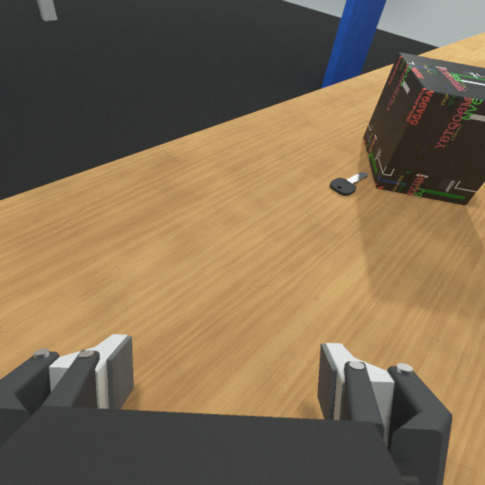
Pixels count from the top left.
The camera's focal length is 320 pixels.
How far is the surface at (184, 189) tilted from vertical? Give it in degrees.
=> about 90 degrees
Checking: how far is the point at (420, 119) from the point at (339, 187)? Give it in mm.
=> about 79 mm
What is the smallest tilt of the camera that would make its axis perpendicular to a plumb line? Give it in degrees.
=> about 45 degrees
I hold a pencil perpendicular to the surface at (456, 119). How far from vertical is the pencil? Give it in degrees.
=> about 90 degrees
